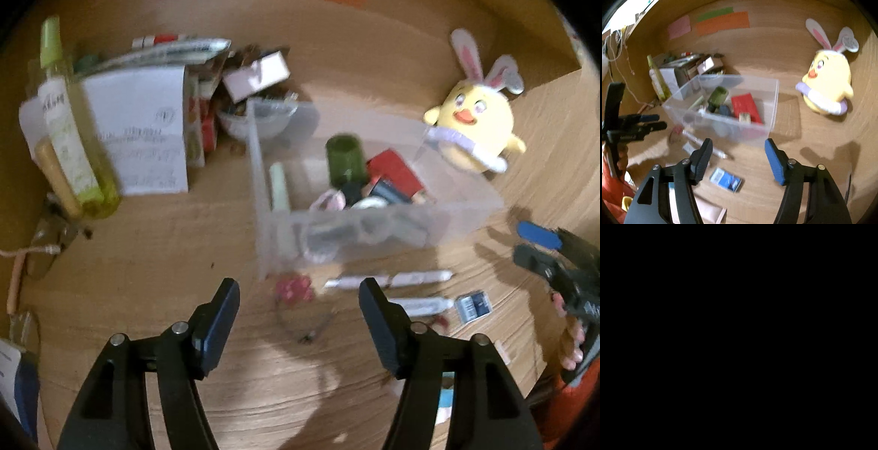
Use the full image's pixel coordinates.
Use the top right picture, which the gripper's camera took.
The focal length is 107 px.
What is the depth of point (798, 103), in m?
0.28
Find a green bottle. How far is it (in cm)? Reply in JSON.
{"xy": [717, 96], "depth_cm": 27.5}
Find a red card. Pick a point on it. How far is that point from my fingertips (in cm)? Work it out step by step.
Where the fingertips would meet: pixel (738, 144), depth ≈ 12.9 cm
Red card: pixel (745, 105), depth ≈ 26.3 cm
Forward = object depth - fingertip depth = 26.3 - 12.9 = 13.4 cm
Right of the fingertips ≈ 1.8 cm
Down from the fingertips ≈ -6.0 cm
Total distance = sqrt(forward^2 + right^2 + down^2) = sqrt(13.4^2 + 1.8^2 + (-6.0)^2) = 14.8 cm
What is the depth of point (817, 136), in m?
0.19
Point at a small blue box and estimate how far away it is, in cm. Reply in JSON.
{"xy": [726, 181], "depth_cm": 15.3}
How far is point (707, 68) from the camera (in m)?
0.33
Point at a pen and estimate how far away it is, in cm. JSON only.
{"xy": [716, 152], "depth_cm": 19.6}
